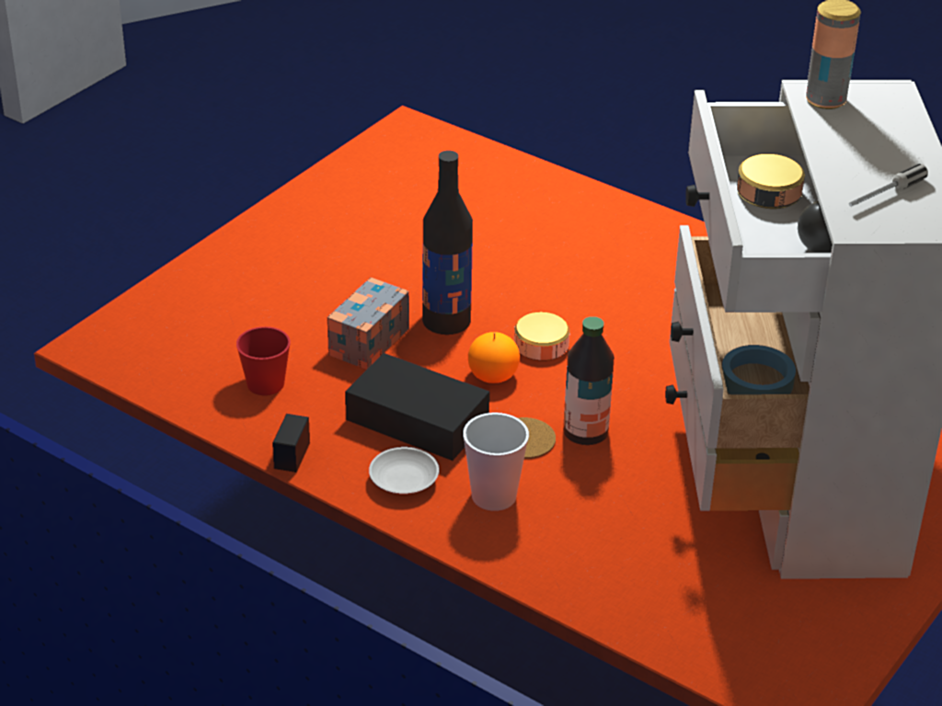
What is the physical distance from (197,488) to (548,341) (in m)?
1.371

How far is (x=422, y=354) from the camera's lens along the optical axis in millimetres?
2939

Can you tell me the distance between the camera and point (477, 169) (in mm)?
3358

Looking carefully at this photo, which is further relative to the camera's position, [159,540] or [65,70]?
[65,70]

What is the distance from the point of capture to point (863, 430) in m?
2.411

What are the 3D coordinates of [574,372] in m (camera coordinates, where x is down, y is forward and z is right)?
(0.028, 2.708, 0.145)

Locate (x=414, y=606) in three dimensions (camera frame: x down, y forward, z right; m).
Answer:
(0.499, 3.792, -0.111)

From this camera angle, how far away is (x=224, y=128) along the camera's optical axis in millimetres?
5211

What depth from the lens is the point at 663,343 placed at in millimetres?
2971

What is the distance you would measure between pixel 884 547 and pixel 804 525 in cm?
11.8

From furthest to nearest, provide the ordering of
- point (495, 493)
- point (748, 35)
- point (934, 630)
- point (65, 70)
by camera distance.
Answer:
point (748, 35) > point (65, 70) > point (934, 630) > point (495, 493)

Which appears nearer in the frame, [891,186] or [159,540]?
[891,186]

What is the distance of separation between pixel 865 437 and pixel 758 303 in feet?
0.830

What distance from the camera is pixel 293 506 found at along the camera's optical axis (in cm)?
401.6

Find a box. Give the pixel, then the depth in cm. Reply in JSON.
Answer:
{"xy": [368, 323], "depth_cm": 287.8}

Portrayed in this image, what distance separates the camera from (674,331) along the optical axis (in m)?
2.533

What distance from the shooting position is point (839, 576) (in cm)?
256.6

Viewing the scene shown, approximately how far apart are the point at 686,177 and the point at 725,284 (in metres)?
2.790

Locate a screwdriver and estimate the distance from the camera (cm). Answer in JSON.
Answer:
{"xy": [898, 182], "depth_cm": 231.9}
